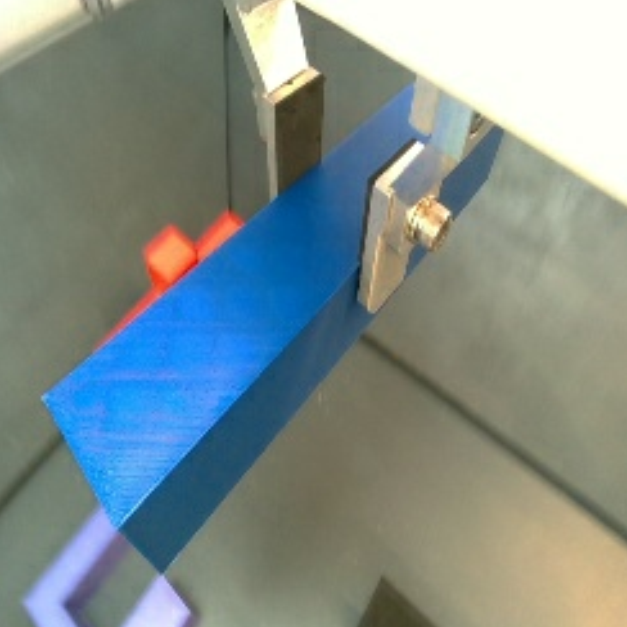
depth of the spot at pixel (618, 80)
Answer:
The estimated depth of the spot at pixel (618, 80) from the camera is 0.056 metres.
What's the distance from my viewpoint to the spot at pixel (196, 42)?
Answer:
The z-distance from the camera to the spot at pixel (196, 42) is 0.437 metres.
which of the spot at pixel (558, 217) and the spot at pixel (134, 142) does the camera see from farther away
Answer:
Of the pair the spot at pixel (558, 217) and the spot at pixel (134, 142), the one farther out is the spot at pixel (134, 142).
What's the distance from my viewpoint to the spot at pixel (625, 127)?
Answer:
The depth of the spot at pixel (625, 127) is 0.057 metres.
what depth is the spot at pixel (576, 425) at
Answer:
Relative to the camera, the spot at pixel (576, 425) sits at a depth of 0.333 metres.
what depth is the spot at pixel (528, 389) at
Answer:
The spot at pixel (528, 389) appears at a camera distance of 0.348 metres.
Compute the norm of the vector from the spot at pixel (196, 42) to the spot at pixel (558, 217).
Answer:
The spot at pixel (196, 42) and the spot at pixel (558, 217) sit about 0.381 metres from each other.
